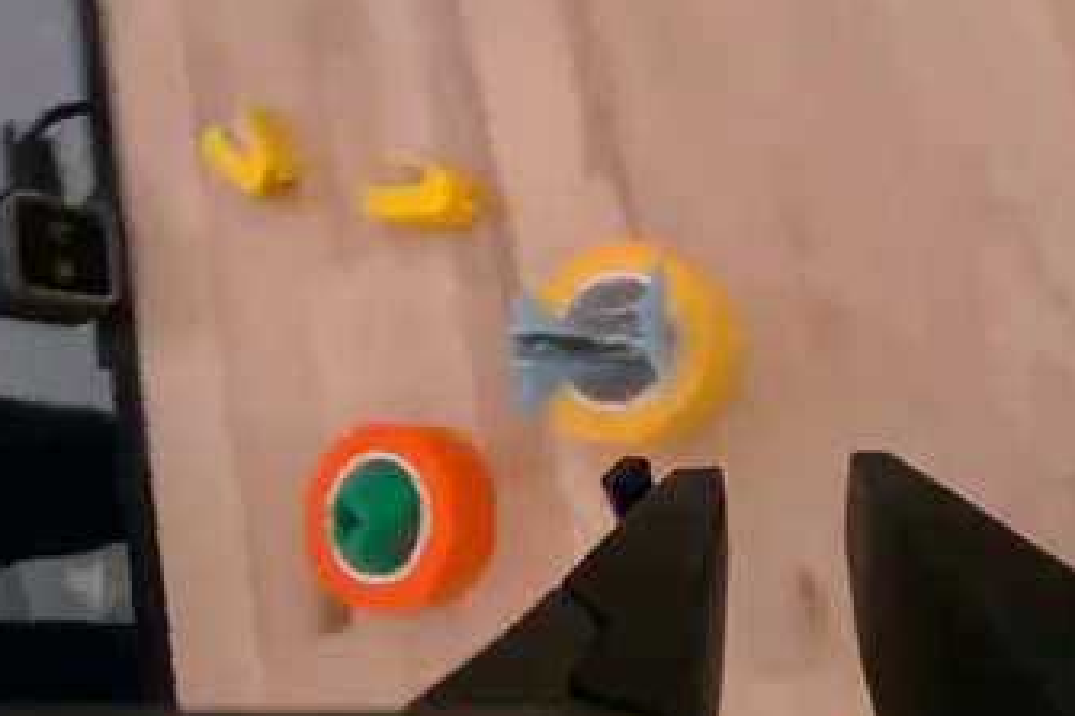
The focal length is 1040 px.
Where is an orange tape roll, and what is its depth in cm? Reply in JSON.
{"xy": [402, 515], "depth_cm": 33.0}
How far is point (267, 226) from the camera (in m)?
0.409
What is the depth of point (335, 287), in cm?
38.9
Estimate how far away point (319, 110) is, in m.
0.407
